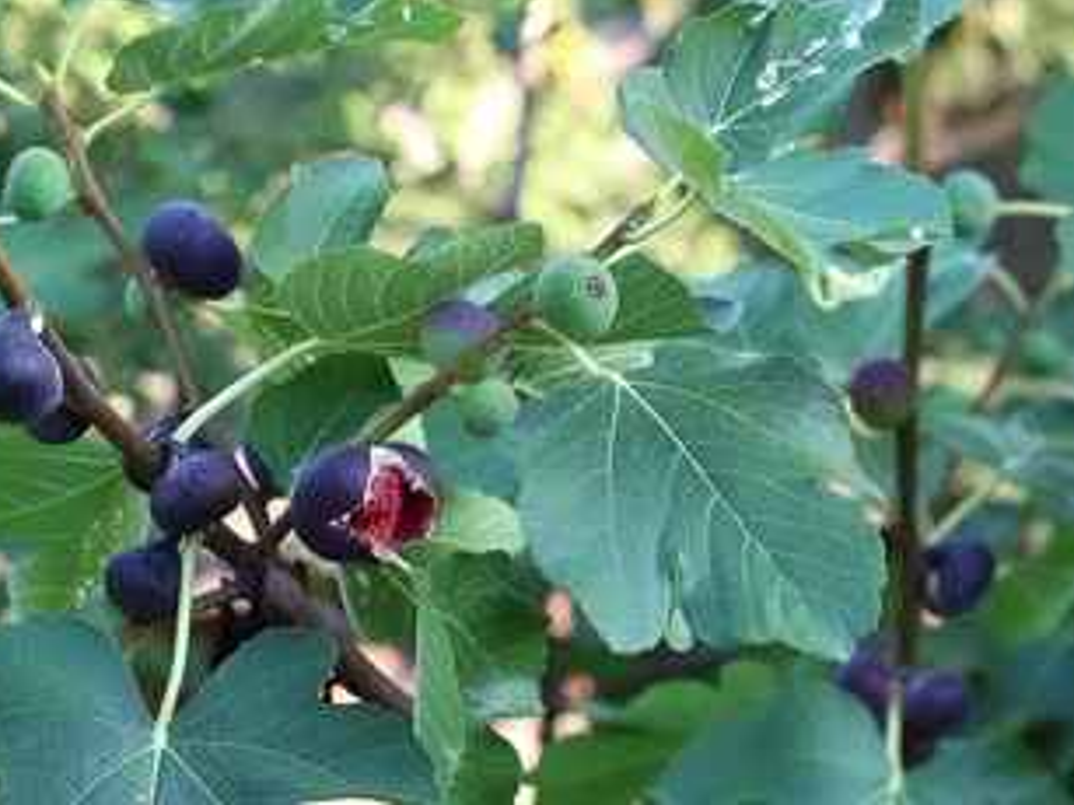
Give your best guess for how wide the dark purple fig @ <365, 502> is.

1.6 inches

Give your best guess for how wide the green leaf @ <701, 502> is.

4.2 inches

Give an estimate of the distance between the tree branch @ <124, 246> and the green leaf @ <701, 502>.

7.7 inches

For this image, determine the depth of the green leaf @ <701, 502>.

41.5 inches

